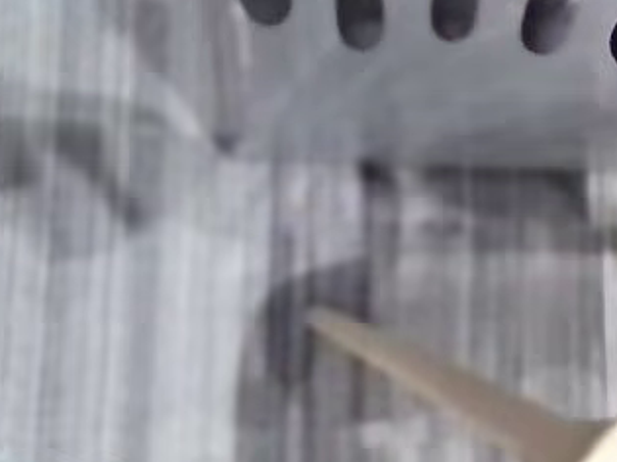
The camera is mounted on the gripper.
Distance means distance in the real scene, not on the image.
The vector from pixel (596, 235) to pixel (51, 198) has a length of sixty centimetres.
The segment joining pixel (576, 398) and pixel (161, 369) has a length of forty-seven centimetres.
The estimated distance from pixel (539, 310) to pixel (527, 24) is fifty-eight centimetres.
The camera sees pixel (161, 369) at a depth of fifty-seven centimetres.
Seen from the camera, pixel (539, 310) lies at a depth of sixty-seven centimetres.
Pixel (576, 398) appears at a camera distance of sixty-eight centimetres.
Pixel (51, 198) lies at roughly fifty-five centimetres from the camera.
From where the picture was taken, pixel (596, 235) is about seventy centimetres away.
